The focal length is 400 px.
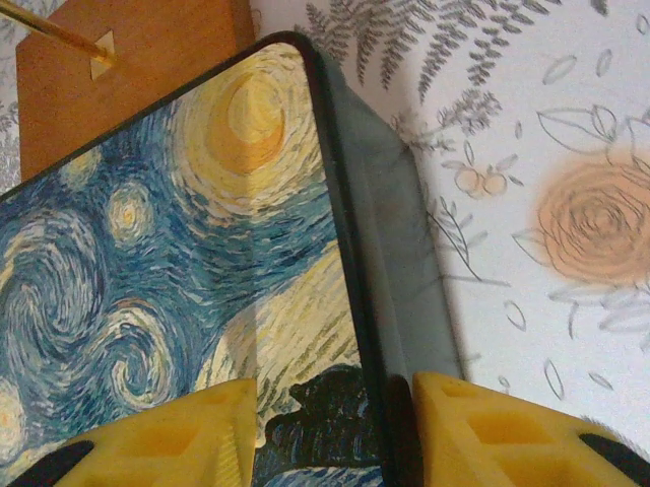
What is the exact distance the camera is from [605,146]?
0.442 ft

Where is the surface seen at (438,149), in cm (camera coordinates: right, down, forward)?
(4.5, -3.8, 16.2)

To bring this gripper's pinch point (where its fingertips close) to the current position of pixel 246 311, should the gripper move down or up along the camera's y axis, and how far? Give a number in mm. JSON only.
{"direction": "up", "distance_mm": 19}

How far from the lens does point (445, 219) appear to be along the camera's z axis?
6.27 inches

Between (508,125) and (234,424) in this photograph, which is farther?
(508,125)

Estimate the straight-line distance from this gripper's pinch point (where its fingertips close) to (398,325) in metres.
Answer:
0.02

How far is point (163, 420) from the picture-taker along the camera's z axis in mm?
71

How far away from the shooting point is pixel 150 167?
11.7 cm

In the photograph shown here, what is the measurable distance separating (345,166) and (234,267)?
3.7 cm

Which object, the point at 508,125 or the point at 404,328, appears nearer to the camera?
the point at 404,328

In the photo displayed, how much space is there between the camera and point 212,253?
0.10 metres

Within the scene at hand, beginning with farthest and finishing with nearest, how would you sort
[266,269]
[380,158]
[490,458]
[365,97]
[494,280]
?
[365,97] > [494,280] > [380,158] > [266,269] > [490,458]

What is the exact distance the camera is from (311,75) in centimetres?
9.2

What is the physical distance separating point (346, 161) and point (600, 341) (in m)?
0.11

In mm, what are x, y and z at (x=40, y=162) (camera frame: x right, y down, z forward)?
(-206, -58, 281)

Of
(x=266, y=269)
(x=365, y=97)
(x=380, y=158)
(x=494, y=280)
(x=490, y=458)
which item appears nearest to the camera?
(x=490, y=458)

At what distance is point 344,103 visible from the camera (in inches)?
3.88

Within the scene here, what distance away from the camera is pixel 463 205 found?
156mm

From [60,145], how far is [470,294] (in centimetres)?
28.0

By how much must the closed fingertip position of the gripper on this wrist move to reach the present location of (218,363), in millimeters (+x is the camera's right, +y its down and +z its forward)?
(-29, -5, 6)

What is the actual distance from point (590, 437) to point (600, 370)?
0.09 m

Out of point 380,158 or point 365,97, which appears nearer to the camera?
point 380,158

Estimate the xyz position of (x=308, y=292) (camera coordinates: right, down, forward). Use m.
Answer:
(-0.004, 0.011, 0.089)

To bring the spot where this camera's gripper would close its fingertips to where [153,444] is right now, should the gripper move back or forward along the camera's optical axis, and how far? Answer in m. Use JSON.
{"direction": "back", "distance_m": 0.023}

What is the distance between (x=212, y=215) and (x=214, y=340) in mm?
32

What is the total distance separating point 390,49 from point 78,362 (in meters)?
0.17

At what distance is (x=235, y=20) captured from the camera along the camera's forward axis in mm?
201
